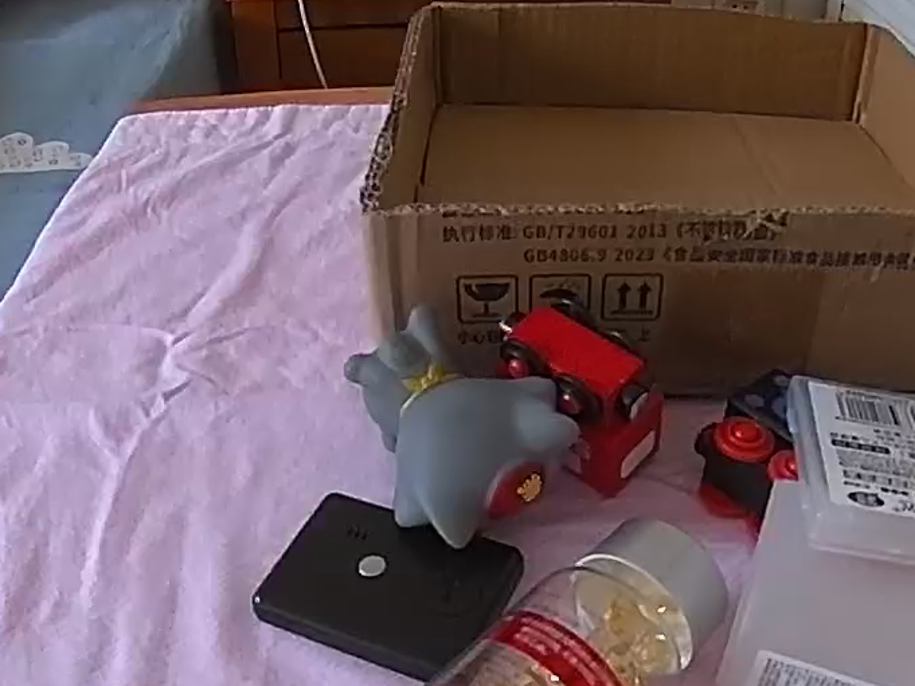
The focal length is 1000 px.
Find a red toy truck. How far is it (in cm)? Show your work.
Position in the image: (605, 388)
Edge pixels: (534, 309), (642, 464)
Apparent size = sqrt((642 - 534)^2 + (464 - 309)^2) = 189 px
Physical size ≈ 6.2 cm
Distance from the camera = focal length * physical size / apparent size = 1000 * 6.2 / 189 = 32.8 cm
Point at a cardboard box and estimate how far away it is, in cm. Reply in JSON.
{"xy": [800, 181], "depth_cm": 46.2}
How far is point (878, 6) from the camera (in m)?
1.173
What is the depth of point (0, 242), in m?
0.615
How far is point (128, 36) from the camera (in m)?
0.883
